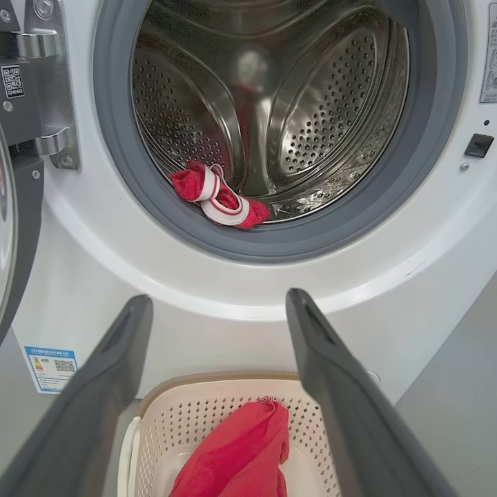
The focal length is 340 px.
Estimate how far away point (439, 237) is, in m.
0.364
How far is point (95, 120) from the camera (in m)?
0.289
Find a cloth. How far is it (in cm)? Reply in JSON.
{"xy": [230, 209], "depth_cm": 39.4}
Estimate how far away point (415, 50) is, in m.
0.290
